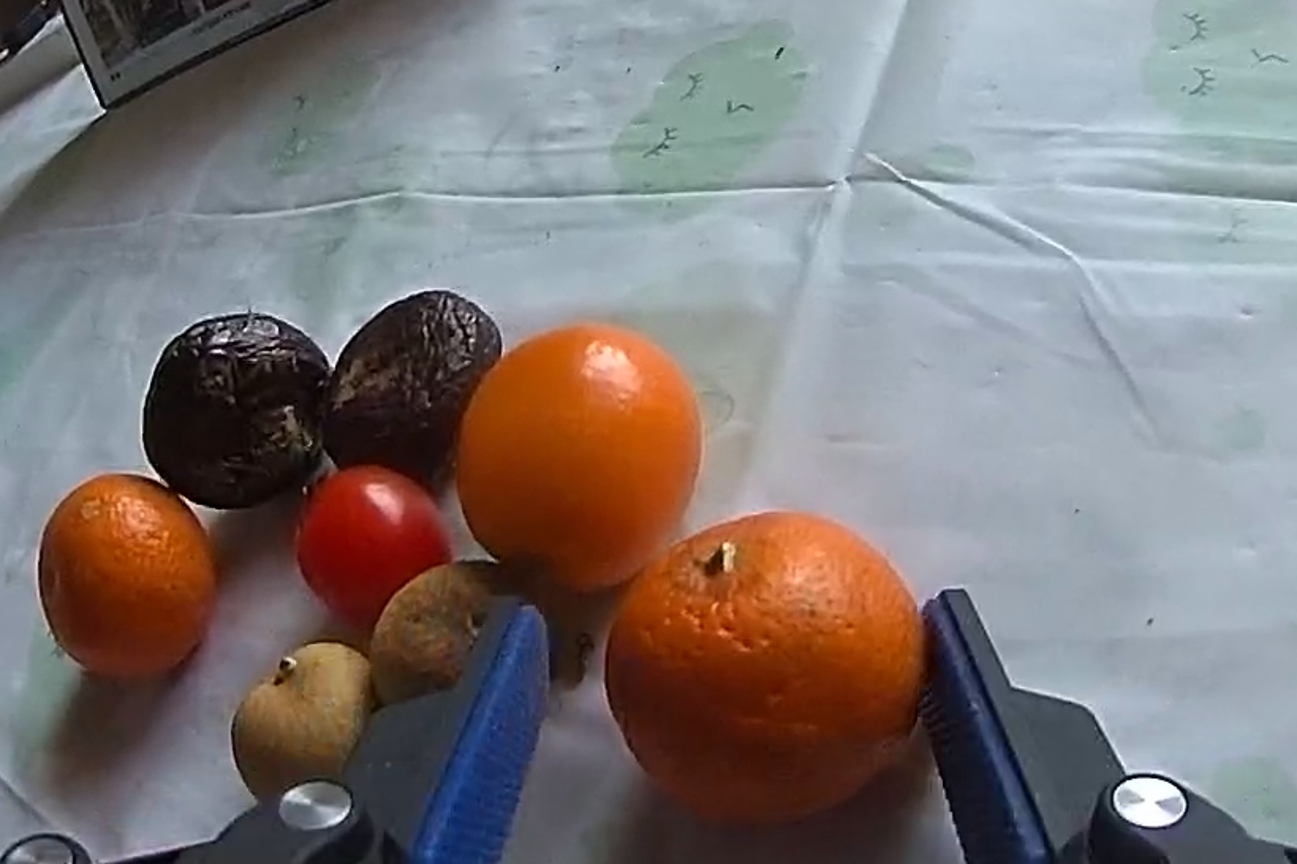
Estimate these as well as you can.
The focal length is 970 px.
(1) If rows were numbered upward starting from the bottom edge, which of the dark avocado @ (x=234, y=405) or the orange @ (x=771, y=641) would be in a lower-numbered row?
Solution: The orange
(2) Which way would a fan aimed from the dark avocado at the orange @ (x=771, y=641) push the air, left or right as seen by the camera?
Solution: Right
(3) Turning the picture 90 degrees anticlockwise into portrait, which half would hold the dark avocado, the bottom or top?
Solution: Bottom
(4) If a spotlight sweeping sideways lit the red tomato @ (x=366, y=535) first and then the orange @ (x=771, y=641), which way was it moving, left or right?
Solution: Right
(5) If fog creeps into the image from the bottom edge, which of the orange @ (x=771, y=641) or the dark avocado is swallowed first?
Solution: The orange
